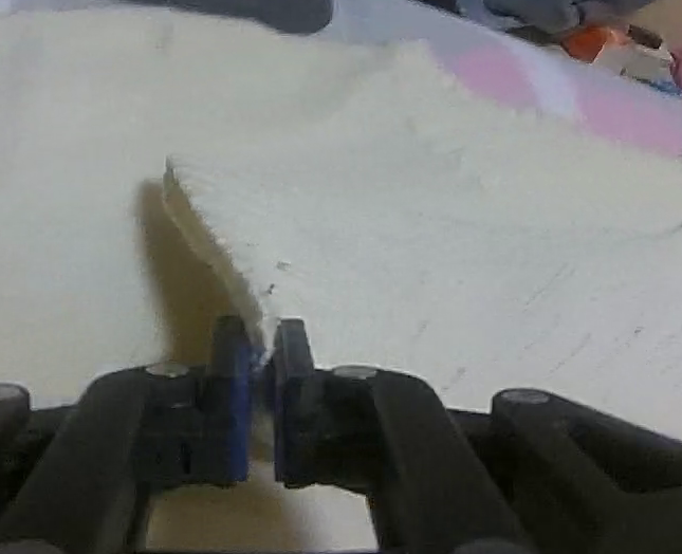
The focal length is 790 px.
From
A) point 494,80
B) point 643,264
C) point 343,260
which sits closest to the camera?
point 343,260

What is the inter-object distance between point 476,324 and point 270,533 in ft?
0.288

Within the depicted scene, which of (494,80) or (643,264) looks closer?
(643,264)

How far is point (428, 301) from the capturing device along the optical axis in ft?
0.696

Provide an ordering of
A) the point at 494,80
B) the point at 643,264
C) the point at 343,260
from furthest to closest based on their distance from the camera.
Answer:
the point at 494,80 > the point at 643,264 > the point at 343,260

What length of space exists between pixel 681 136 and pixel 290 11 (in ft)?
0.644

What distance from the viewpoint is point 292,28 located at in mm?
283

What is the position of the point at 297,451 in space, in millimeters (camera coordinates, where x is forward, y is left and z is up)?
(111, 6, -25)

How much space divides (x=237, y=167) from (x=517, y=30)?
1.071 m

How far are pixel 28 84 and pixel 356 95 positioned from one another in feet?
0.362

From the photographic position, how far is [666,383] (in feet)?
0.760

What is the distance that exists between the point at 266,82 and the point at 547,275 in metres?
0.109

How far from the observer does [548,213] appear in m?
0.264

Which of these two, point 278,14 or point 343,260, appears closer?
point 343,260

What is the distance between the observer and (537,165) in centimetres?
28.0

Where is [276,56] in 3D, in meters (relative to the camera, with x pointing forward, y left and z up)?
(0.260, 0.022, 0.075)

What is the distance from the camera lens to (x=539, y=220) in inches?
10.20

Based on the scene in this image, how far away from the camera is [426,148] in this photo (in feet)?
0.857

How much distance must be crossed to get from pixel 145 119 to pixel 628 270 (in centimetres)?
16.7

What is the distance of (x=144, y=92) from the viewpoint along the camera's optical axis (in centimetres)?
22.5

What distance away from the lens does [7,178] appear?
187mm

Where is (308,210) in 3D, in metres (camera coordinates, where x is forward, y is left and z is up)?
(0.210, 0.009, 0.018)
